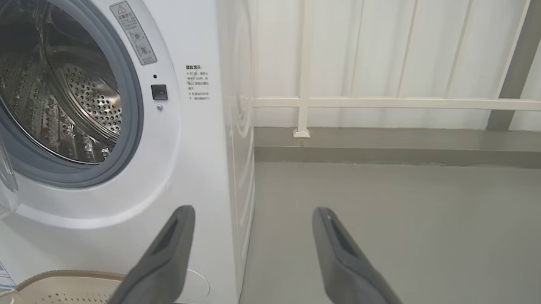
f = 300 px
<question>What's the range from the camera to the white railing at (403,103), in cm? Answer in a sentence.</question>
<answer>Measured from the camera, the white railing at (403,103) is 116.6 cm away.</answer>
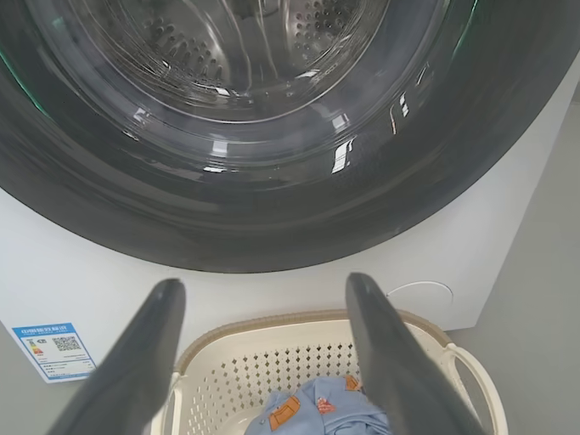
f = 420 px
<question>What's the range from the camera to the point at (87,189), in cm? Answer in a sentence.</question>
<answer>Measured from the camera, the point at (87,189) is 31.3 cm away.</answer>
